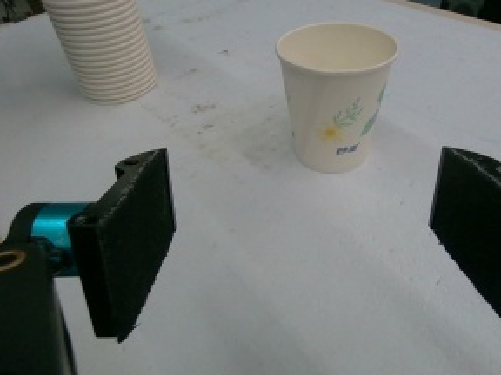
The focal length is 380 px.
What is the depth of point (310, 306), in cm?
19.1
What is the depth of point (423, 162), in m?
0.265
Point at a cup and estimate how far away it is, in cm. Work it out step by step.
Pixel: (336, 54)
Endpoints: (337, 23), (337, 171)
Size in the image = 171 - 23 = 148 px
Real size ≈ 9.8 cm
Depth = focal length * real size / size in the image = 380 * 9.8 / 148 = 25.2 cm
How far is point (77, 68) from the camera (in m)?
0.331
